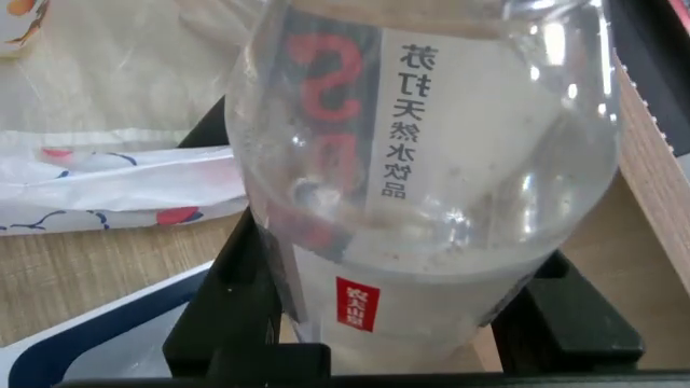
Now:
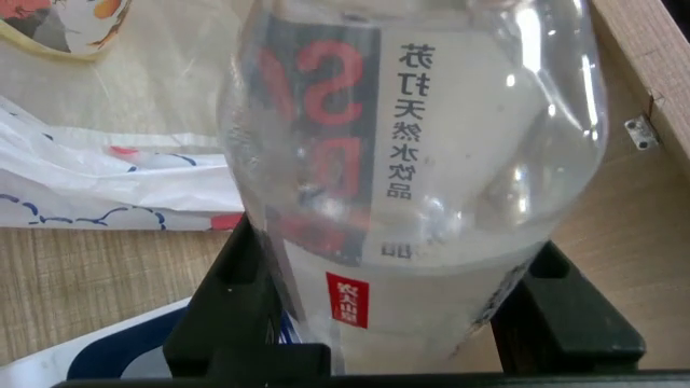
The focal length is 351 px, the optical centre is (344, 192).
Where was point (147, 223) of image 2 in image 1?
[88, 224]
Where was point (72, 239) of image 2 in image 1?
[11, 244]
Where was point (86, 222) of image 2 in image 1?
[22, 228]
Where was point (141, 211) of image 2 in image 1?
[81, 213]
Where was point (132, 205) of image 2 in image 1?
[66, 209]
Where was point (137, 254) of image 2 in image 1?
[83, 254]
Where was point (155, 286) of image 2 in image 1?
[105, 283]
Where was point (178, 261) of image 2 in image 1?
[128, 257]
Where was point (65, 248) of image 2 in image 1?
[4, 254]
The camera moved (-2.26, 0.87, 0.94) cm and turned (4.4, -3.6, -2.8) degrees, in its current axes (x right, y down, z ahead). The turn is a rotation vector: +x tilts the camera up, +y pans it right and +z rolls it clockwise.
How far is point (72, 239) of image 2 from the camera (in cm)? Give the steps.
In image 1: (11, 244)
Lens distortion: small
Corrected for the turn = (11, 244) rotated by (-4.4, 3.6, 2.8) degrees = (44, 253)
Parallax in x = 44 - 72 = -28 px
Pixels from centre = 44 - 344 = -300 px
Depth = (focal length * move right - pixels from centre * move ahead) / parallax = (351 * (-2.26) - (-300) * 0.94) / (-28) = (-793.26 - (-282)) / (-28) = -511.26 / (-28) = 18.3 cm
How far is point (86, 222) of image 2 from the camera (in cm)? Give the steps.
In image 1: (22, 228)
Lens distortion: small
Corrected for the turn = (22, 228) rotated by (-4.4, 3.6, 2.8) degrees = (56, 238)
Parallax in x = 56 - 86 = -30 px
Pixels from centre = 56 - 344 = -288 px
Depth = (focal length * move right - pixels from centre * move ahead) / parallax = (351 * (-2.26) - (-288) * 0.94) / (-30) = (-793.26 - (-270.72)) / (-30) = -522.54 / (-30) = 17.4 cm
